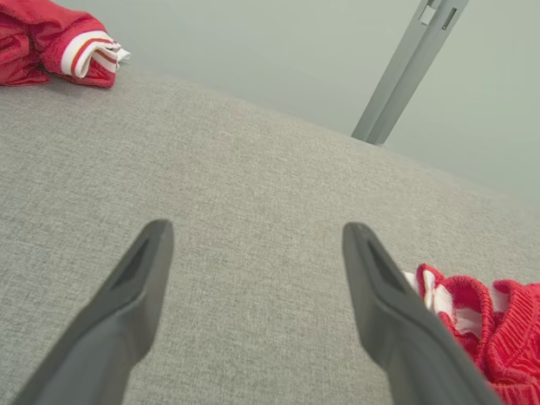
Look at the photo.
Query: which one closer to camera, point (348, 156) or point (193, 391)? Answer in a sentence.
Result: It's point (193, 391).
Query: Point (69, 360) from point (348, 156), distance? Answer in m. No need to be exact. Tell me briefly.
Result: Roughly 0.37 m.
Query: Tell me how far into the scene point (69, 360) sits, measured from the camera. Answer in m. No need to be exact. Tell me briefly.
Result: Close to 0.07 m.
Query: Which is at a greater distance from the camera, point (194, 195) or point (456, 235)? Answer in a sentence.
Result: Point (456, 235) is further away.
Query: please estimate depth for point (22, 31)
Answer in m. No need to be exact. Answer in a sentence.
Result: Point (22, 31) sits about 0.28 m away.
